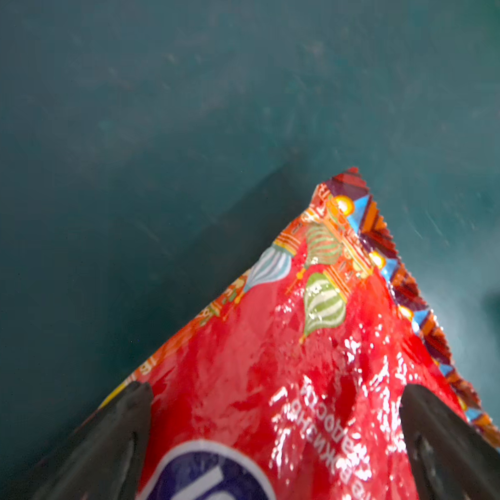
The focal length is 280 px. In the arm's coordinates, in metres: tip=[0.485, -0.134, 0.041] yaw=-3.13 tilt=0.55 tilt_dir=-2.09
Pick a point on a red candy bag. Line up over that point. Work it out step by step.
Red candy bag: at (279, 379)
Going straight down, the gripper lands at: (278, 401)
Gap right in the image ≈ -0.002 m
Gap up in the image ≈ 0.010 m
Image right, in the arm's axes = (cos(yaw), sin(yaw)) = (cos(-3.13), sin(-3.13)) = (-1.000, -0.012)
Image up, in the arm's axes = (-sin(yaw), cos(yaw)) = (0.012, -1.000)
Move = gap right × image right + gap up × image up = -0.002 × (-1.000, -0.012) + 0.010 × (0.012, -1.000) = (0.002, -0.010) m
Goal = tip + move = (0.485, -0.134) + (0.002, -0.010) = (0.487, -0.144) m
Distance to move = √(0.002² + (-0.010)²) = 0.010 m
Lined up before the move (within 0.02 m)? 0.010 < 0.02, so yes
